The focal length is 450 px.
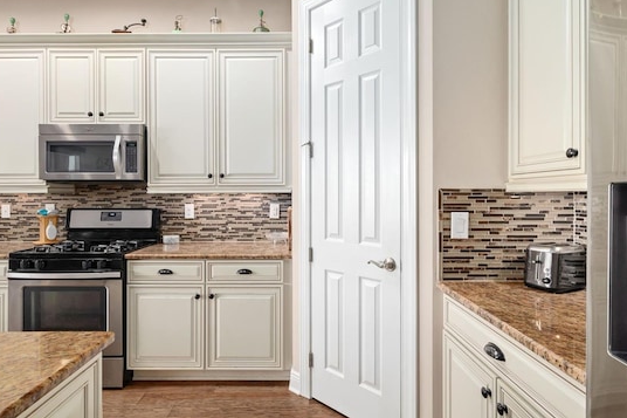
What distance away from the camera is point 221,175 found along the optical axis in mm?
3353

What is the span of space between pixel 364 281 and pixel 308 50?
1.45 meters

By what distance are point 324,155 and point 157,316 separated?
5.16 ft

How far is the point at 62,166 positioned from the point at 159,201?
749 mm

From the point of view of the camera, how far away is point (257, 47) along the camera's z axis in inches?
130

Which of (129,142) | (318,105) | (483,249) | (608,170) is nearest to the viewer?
(608,170)

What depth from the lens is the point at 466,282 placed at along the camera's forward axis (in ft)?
6.57

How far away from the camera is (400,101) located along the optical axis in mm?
2216

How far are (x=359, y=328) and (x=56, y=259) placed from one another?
6.65 ft

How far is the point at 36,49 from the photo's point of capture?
3.31 metres

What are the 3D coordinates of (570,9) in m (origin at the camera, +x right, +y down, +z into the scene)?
(0.87, -0.68, 1.53)

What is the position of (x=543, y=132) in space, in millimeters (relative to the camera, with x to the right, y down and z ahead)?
(870, -289, 1715)

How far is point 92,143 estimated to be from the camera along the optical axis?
10.7 ft

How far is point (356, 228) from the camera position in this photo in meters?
2.48

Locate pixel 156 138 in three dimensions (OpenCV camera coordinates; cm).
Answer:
(-118, -53, 333)

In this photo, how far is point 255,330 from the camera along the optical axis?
10.0ft

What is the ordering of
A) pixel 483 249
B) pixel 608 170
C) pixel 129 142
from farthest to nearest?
pixel 129 142 → pixel 483 249 → pixel 608 170

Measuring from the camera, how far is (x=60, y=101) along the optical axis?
10.9 ft

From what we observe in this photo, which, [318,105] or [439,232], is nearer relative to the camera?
[439,232]

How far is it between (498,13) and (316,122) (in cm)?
114

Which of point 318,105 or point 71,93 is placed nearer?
point 318,105

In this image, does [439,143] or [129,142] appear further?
[129,142]

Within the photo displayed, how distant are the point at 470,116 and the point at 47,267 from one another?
275 cm
